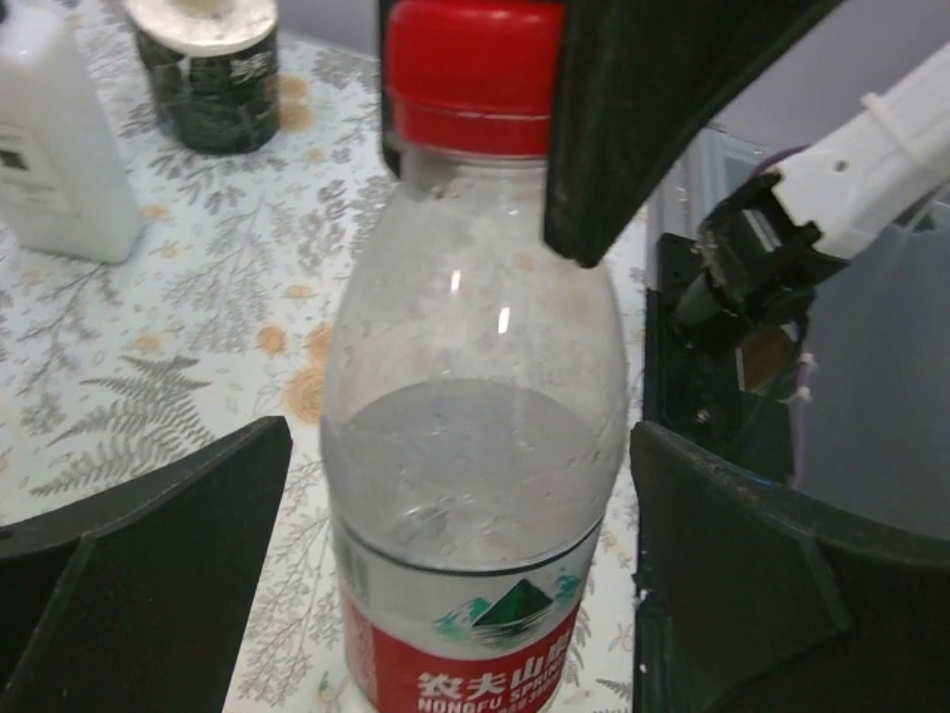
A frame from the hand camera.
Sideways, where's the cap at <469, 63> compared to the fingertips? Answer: From here, 0.2 cm to the right.
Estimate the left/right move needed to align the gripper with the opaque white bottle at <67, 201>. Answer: Just about 24.7 cm to the left.
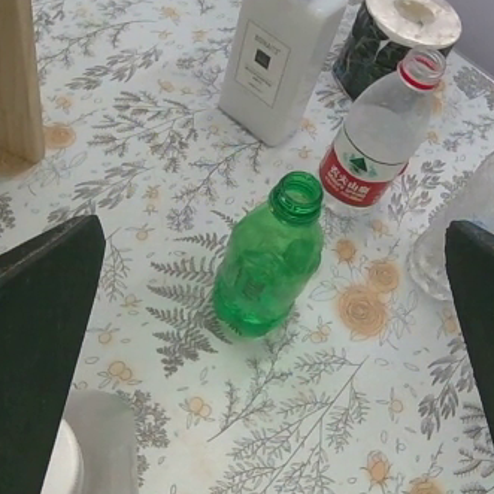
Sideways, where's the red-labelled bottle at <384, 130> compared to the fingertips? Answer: From here, 8.1 cm to the right.
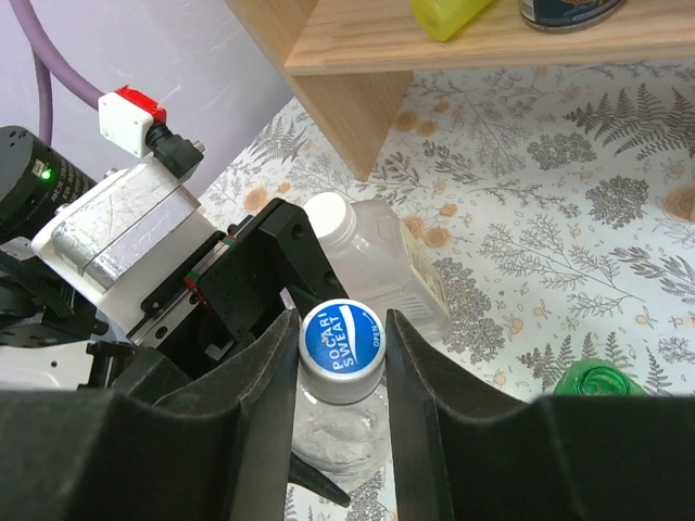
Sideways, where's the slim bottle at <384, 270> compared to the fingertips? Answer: From here, 2.9 cm to the right.
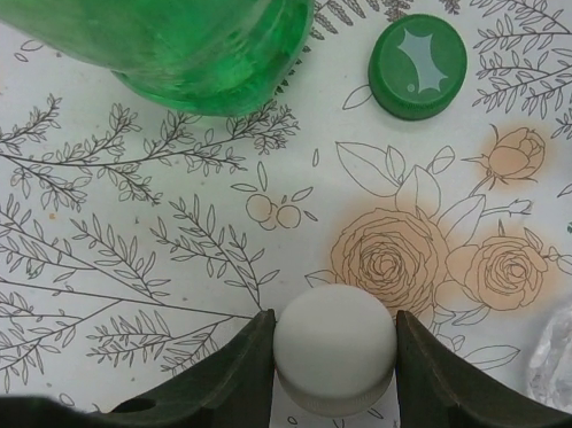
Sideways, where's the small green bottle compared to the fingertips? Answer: From here, 2.6 cm to the left.
